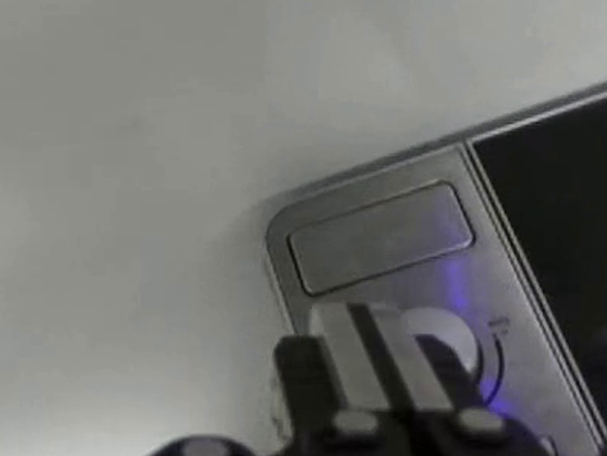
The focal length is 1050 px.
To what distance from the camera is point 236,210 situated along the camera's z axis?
39.6cm

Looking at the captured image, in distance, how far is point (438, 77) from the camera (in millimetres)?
366

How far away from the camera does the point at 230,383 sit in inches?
20.97

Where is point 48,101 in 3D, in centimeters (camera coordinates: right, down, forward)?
(-7.8, -3.9, 31.3)

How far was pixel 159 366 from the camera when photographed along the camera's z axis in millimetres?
490

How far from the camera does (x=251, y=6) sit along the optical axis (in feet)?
1.009

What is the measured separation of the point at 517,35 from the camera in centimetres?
35.9

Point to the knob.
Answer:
[450, 332]

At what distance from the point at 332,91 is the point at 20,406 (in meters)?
0.234

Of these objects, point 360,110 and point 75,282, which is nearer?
point 360,110

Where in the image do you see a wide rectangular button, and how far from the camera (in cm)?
(384,236), 36.8 cm

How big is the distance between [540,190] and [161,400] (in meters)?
0.240

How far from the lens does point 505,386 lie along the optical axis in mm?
337

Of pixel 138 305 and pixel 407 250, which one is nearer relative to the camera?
pixel 407 250

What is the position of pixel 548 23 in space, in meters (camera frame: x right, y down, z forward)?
(0.078, -0.067, 0.360)

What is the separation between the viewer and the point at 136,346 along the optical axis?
46.8 cm

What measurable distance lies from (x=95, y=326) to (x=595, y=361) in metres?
0.204

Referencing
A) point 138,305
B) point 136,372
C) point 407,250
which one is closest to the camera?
point 407,250

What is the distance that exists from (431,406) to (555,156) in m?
0.250
